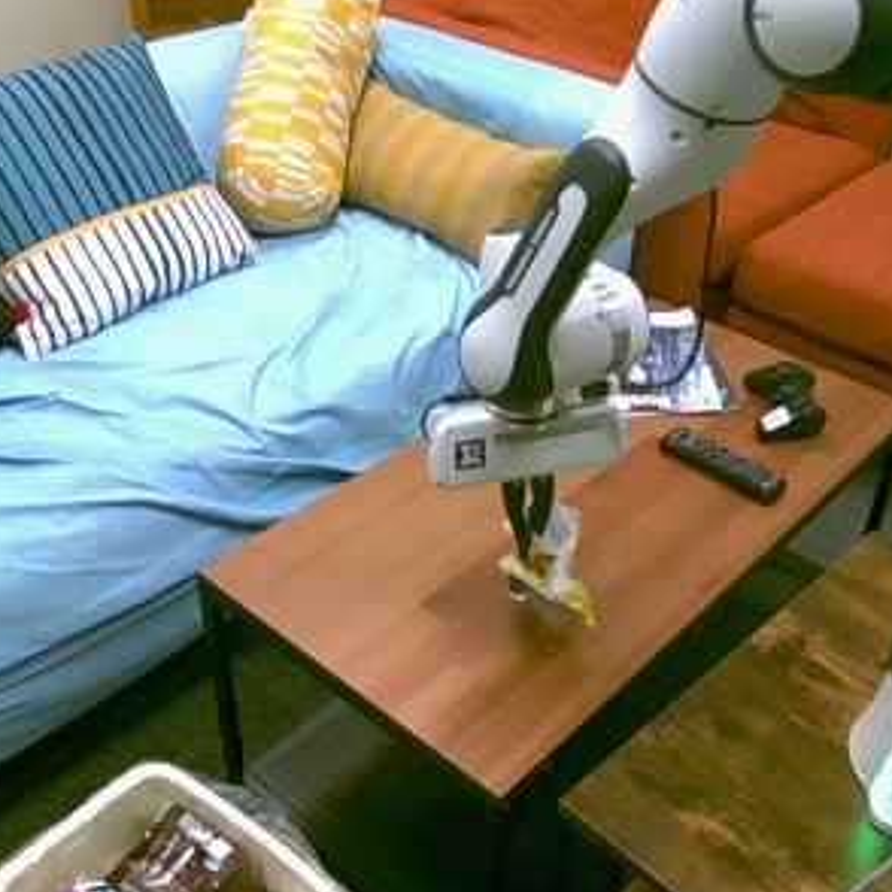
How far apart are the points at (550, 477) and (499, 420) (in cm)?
9.3
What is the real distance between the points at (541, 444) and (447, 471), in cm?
9.8
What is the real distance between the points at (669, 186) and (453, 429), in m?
0.356
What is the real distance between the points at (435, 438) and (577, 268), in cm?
29.3
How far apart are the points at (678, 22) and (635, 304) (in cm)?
27.9
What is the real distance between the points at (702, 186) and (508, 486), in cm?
40.3
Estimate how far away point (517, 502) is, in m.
1.213
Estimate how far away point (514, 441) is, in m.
1.179
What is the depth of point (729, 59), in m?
0.819
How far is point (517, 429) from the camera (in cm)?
116.2
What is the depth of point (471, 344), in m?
1.010
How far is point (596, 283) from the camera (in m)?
1.047
